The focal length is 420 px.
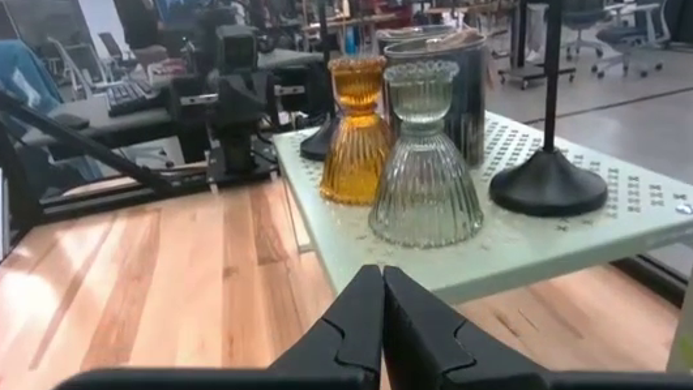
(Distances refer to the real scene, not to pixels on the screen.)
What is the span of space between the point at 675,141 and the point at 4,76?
376.3cm

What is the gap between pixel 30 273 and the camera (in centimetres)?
56.5

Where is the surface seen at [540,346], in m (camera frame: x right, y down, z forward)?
(0.164, 0.128, 0.352)

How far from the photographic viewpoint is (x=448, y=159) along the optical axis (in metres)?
0.234

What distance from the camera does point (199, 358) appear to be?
0.383m

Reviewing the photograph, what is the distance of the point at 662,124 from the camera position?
3.253 metres

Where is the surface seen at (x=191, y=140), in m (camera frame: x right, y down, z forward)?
(-0.422, -0.148, 1.150)

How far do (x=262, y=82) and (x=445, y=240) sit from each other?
42.5 cm

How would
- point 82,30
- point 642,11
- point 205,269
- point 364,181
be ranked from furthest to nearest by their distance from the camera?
1. point 642,11
2. point 82,30
3. point 205,269
4. point 364,181

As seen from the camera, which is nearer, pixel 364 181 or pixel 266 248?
pixel 364 181

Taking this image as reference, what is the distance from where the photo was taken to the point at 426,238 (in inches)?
9.01

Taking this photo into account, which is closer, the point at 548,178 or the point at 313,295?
the point at 548,178

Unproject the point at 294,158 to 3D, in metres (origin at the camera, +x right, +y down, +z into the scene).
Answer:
(-0.049, -0.034, 0.395)

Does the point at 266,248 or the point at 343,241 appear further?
the point at 266,248

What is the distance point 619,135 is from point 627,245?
3.528 meters

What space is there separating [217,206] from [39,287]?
0.264 m

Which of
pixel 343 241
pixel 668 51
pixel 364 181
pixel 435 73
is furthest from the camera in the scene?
pixel 668 51

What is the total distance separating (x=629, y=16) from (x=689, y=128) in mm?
2403

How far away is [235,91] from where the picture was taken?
1.786ft

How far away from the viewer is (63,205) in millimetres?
744

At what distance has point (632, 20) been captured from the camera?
4.861m

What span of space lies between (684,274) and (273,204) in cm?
52.3

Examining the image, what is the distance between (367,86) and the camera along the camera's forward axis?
283mm
